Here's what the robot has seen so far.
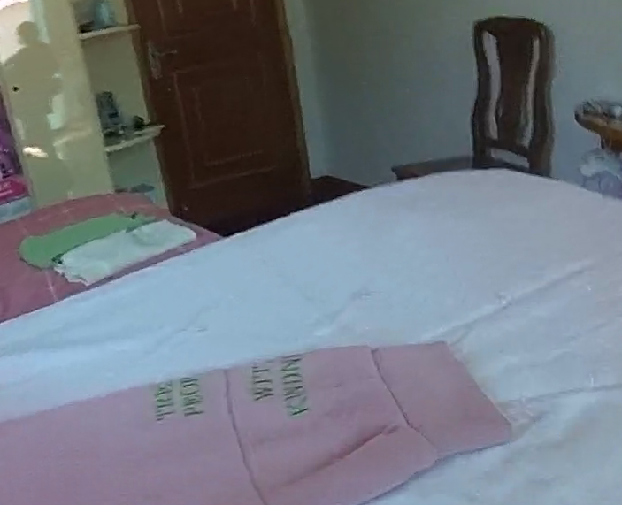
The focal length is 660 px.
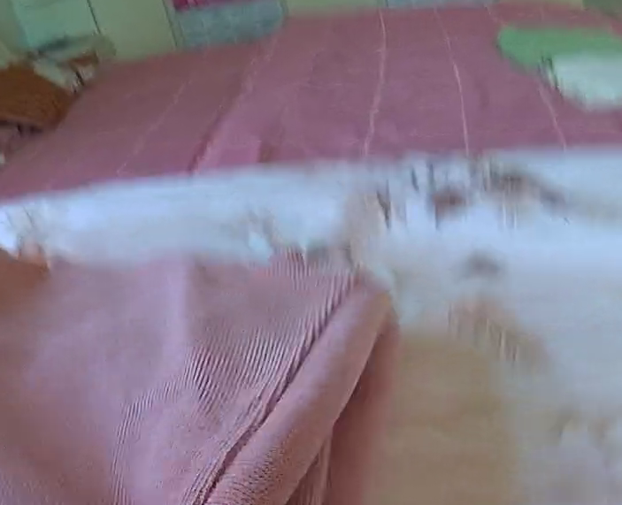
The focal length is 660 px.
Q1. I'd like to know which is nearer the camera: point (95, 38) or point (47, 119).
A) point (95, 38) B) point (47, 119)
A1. B

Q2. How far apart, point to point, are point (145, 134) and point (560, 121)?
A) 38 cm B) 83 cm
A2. B

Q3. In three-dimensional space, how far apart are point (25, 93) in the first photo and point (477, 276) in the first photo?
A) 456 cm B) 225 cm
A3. B

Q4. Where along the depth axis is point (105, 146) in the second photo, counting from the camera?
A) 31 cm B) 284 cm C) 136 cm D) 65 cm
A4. C

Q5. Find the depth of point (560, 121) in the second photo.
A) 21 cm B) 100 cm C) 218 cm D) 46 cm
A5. B

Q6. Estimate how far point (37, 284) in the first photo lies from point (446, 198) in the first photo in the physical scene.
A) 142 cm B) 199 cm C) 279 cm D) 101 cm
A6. D

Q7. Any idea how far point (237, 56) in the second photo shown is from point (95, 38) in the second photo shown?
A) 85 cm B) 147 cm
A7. A

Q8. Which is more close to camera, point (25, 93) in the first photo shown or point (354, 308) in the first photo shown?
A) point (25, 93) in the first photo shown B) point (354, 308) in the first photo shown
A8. B

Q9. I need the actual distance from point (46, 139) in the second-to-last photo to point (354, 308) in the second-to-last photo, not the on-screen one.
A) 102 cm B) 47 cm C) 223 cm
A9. C

